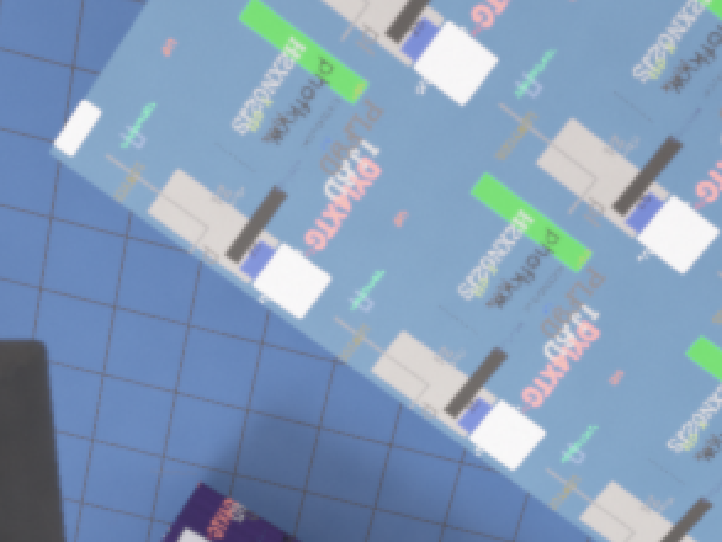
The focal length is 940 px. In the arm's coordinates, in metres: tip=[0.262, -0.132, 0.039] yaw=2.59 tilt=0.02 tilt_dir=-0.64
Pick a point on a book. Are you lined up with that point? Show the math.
Book: pixel (600, 156)
Going straight down, the gripper lands at: (540, 208)
Gap right in the image ≈ 0.012 m
Gap up in the image ≈ 0.012 m
Image right, in the arm's axes = (cos(yaw), sin(yaw)) = (cos(2.59), sin(2.59)) = (-0.852, 0.524)
Image up, in the arm's axes = (-sin(yaw), cos(yaw)) = (-0.524, -0.852)
Move = gap right * image right + gap up * image up = 0.012 * (-0.852, 0.524) + 0.012 * (-0.524, -0.852) = (-0.017, -0.004) m
New position = tip + move = (0.262, -0.132) + (-0.017, -0.004) = (0.245, -0.136) m
Length of the move = sqrt((-0.017)^2 + (-0.004)^2) = 0.017 m
Lined up (within 0.02 m)? 0.017 < 0.02, so yes
